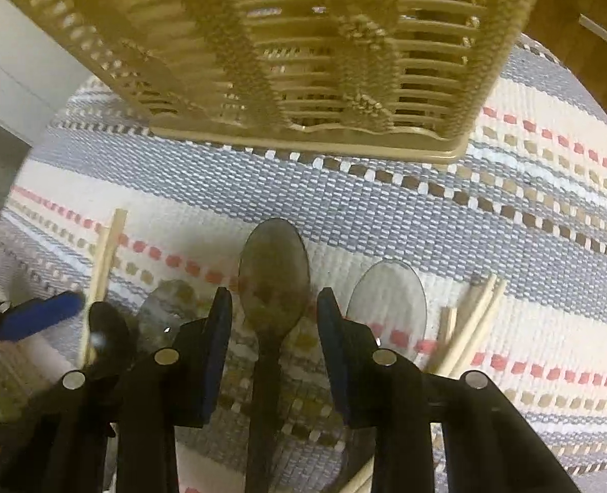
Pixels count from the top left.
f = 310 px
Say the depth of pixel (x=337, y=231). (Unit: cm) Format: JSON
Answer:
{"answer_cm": 14.2}
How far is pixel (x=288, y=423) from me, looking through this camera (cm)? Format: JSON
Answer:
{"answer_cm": 12.9}
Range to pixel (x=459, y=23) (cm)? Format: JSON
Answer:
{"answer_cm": 6.0}
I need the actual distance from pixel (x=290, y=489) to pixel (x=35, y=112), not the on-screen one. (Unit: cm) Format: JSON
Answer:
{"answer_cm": 52.8}
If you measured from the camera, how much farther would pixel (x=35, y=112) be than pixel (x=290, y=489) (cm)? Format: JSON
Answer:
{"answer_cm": 17.7}
